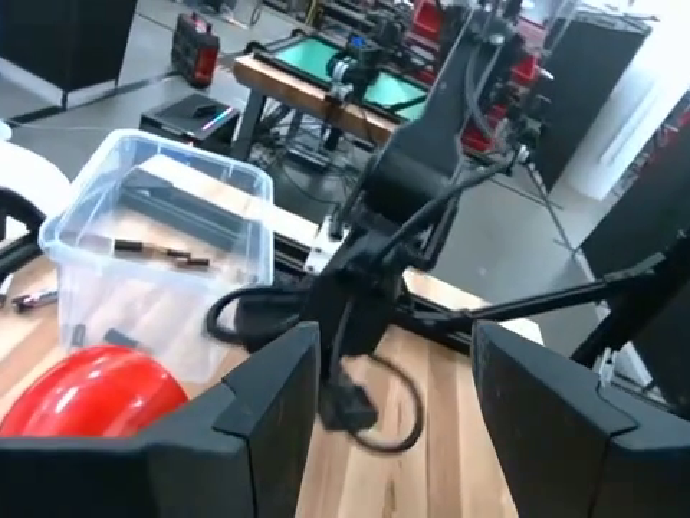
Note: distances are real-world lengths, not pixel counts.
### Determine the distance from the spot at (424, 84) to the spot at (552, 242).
The direct distance between the spot at (424, 84) and the spot at (552, 242) works out to 2.16 m.

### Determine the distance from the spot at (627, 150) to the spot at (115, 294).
The direct distance between the spot at (627, 150) and the spot at (115, 294) works out to 5.35 m.

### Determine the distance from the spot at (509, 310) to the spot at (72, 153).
The direct distance between the spot at (509, 310) and the spot at (72, 153) works out to 2.42 m.

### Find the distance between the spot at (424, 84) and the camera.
The spot at (424, 84) sits 2.50 m from the camera.

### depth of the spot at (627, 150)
The camera depth at the spot at (627, 150) is 4.62 m.

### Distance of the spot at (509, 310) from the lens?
The spot at (509, 310) sits 0.67 m from the camera.

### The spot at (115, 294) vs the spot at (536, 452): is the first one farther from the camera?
yes

